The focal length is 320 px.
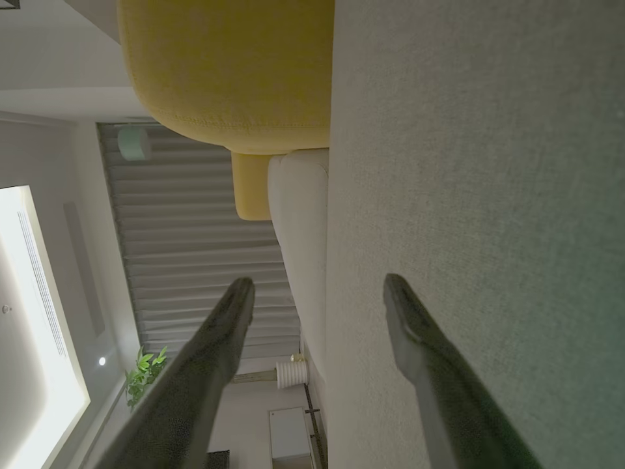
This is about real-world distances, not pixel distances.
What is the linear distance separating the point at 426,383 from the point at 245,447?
3.574 metres

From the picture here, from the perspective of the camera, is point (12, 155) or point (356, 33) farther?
point (12, 155)

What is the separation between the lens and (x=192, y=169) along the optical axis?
3.736m

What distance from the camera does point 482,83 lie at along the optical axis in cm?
13.5

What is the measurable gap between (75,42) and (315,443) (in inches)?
137.24

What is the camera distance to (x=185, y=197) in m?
3.787

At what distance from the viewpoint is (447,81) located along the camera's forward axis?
0.156m

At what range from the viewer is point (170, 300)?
4.006 m

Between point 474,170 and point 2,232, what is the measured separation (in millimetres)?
3526

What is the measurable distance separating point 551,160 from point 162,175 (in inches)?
160.05

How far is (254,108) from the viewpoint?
53.3 cm

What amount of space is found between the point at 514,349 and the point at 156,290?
172.70 inches

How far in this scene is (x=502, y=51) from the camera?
124 mm

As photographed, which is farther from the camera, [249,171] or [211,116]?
[249,171]

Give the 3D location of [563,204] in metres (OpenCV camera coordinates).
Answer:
(0.082, -0.010, 0.103)

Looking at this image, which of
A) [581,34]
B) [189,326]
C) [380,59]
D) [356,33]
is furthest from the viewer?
[189,326]

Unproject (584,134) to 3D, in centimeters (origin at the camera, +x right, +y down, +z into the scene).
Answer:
(8.3, -3.0, 9.7)

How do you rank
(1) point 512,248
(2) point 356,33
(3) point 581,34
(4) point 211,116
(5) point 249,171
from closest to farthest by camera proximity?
(3) point 581,34 < (1) point 512,248 < (2) point 356,33 < (4) point 211,116 < (5) point 249,171

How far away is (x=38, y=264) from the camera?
2.794 meters

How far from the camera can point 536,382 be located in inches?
4.40

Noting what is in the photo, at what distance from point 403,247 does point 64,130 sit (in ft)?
13.865

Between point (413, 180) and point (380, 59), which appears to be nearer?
point (413, 180)

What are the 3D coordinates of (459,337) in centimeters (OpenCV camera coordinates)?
(7.2, 5.0, 15.2)
